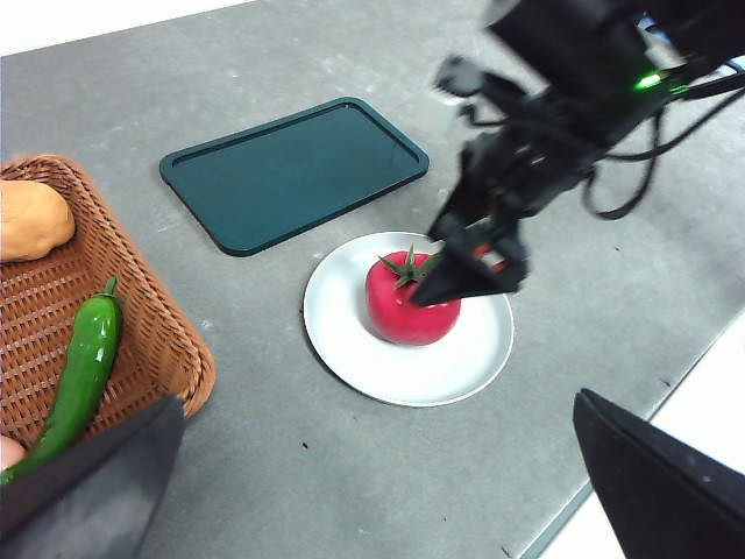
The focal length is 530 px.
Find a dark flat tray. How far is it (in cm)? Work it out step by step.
Pixel: (291, 169)
Edge pixels: (190, 211), (408, 138)
Apparent size = sqrt((408 - 190)^2 + (211 - 138)^2) = 230 px
Real size: about 26.8 cm
Depth = focal length * real size / apparent size = 530 * 26.8 / 230 = 61.8 cm
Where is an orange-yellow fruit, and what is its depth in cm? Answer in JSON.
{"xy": [29, 219], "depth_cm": 41.8}
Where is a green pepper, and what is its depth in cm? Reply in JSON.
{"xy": [82, 367], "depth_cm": 37.0}
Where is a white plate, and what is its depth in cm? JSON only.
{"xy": [349, 338], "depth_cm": 45.9}
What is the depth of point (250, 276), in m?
0.49
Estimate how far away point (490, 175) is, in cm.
36.7
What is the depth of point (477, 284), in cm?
38.8
